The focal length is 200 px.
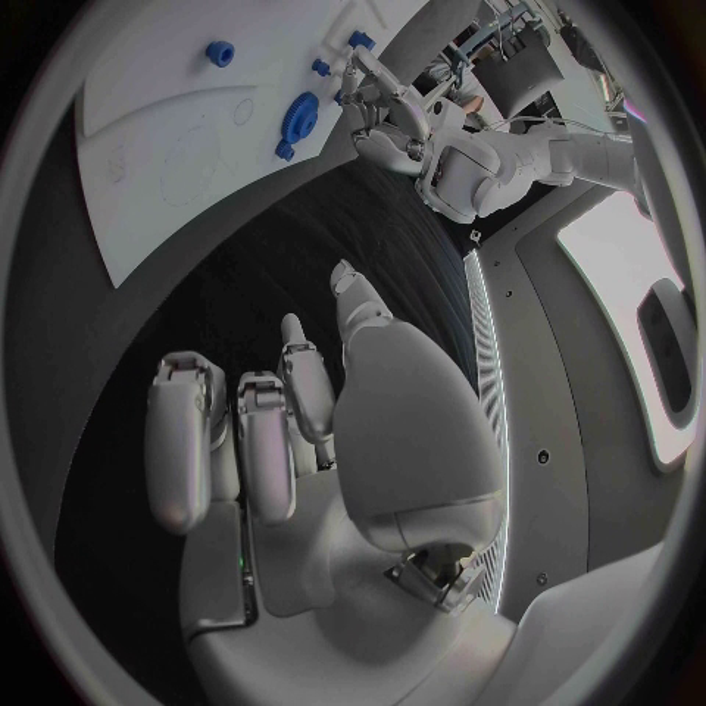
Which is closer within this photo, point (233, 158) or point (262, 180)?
point (233, 158)

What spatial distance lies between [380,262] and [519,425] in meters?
1.311

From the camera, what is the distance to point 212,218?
0.654 ft

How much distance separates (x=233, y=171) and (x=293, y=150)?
9.0 centimetres

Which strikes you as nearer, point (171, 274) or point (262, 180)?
point (171, 274)

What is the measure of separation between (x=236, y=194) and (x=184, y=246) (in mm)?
89

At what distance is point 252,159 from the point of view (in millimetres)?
178

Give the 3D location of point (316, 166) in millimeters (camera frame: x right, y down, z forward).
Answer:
(-70, -349, 388)

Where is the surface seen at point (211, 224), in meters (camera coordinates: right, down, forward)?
(-0.177, -0.134, 0.204)

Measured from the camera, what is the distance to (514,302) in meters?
1.555

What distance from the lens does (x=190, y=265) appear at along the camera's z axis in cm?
21.2

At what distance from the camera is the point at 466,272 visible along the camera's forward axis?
97.05 inches

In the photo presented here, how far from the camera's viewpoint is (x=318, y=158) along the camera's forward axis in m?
0.359

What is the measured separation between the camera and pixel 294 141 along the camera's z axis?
20.1 centimetres

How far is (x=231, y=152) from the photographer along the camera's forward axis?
5.59 inches

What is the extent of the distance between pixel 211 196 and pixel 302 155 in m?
0.191

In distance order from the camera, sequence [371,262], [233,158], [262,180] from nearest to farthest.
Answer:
[233,158] < [262,180] < [371,262]

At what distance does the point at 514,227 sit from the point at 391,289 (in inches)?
100.04

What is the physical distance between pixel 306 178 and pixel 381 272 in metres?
0.681

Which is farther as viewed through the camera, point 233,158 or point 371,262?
point 371,262

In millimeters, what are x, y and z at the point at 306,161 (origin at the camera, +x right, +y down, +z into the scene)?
(-80, -307, 324)

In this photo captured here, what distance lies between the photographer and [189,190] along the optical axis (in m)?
0.127

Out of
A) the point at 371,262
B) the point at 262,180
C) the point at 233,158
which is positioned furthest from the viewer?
the point at 371,262
